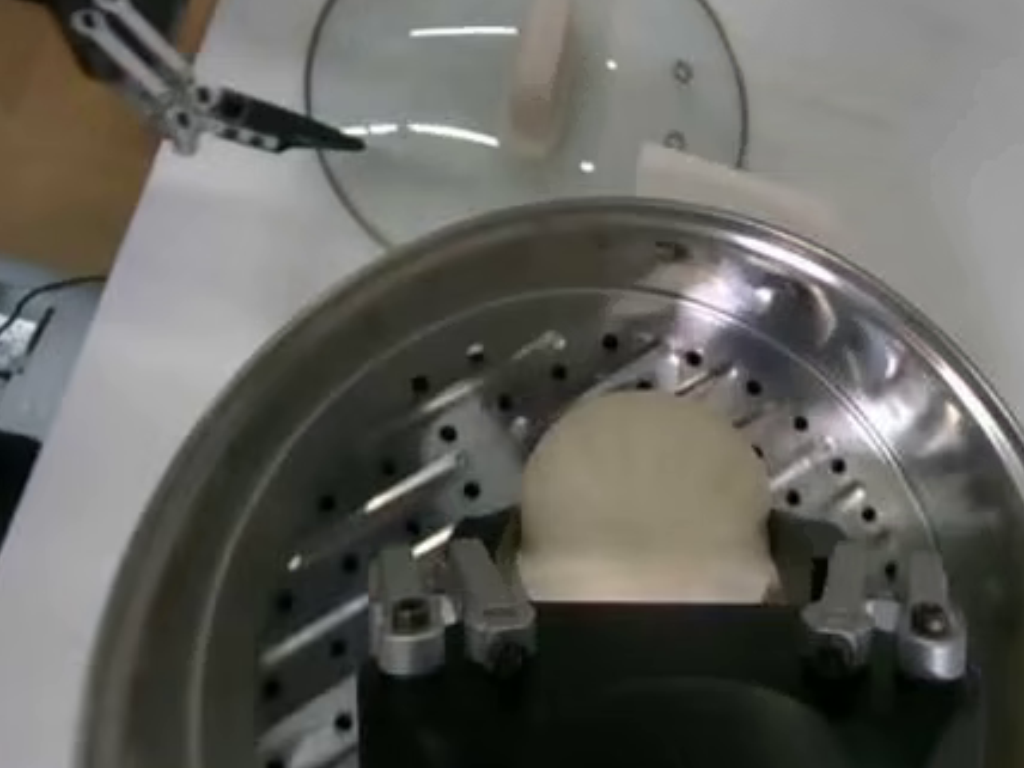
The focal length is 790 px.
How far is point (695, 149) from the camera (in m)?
0.51
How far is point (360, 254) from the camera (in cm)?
46.3
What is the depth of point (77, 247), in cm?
112.3
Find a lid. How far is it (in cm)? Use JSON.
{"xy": [419, 39], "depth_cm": 50.2}
